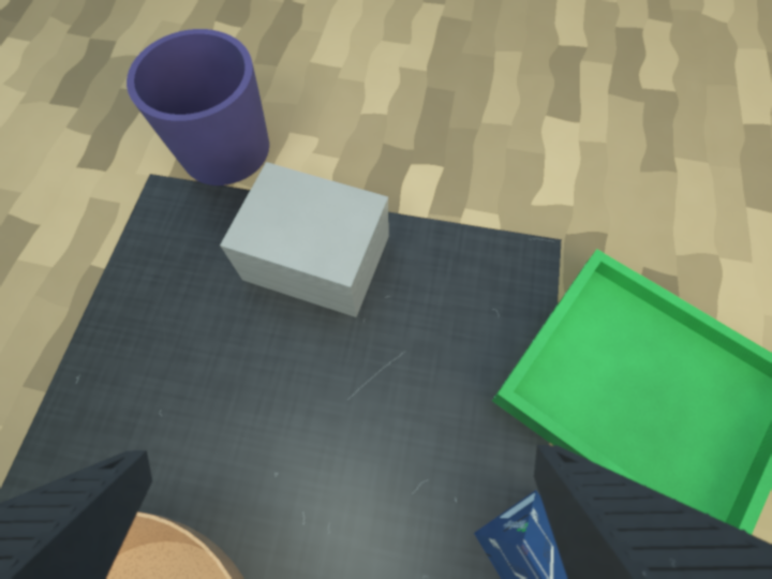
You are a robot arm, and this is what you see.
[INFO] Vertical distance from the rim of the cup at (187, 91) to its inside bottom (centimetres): 6 cm
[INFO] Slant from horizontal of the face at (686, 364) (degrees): 0°
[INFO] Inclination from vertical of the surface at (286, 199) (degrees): 90°
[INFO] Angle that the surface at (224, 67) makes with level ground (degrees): 86°
